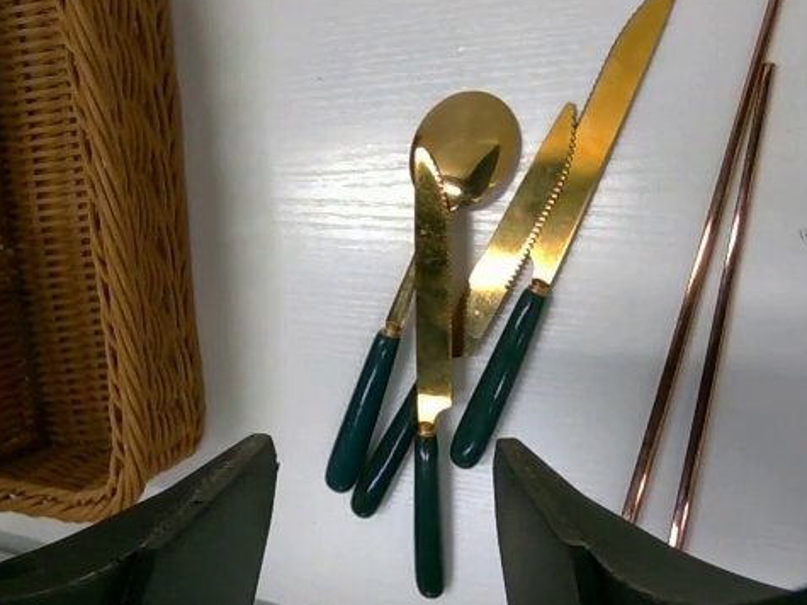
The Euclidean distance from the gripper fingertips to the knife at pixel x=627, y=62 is 17 cm.
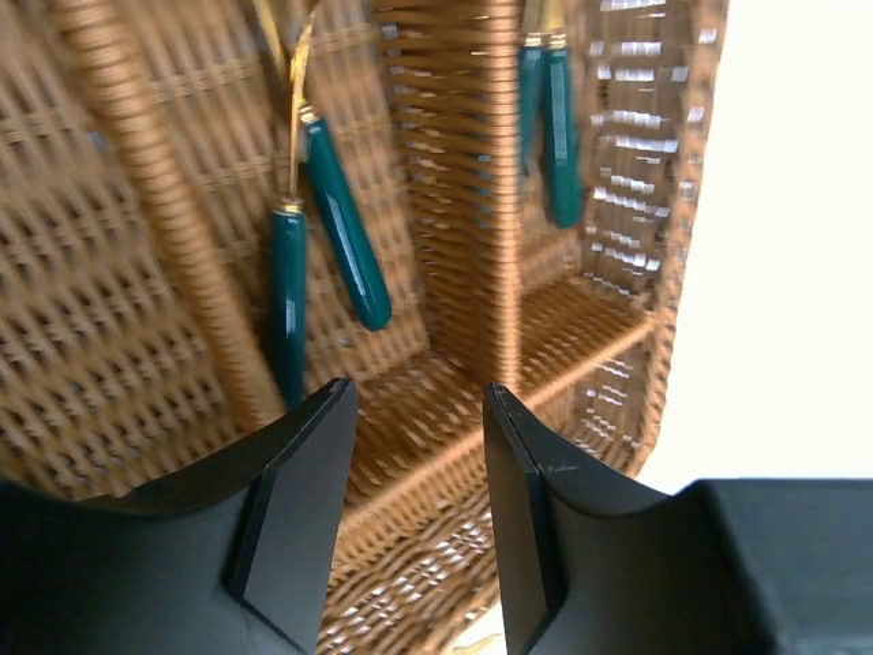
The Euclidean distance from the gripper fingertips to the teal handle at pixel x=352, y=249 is 6 cm.
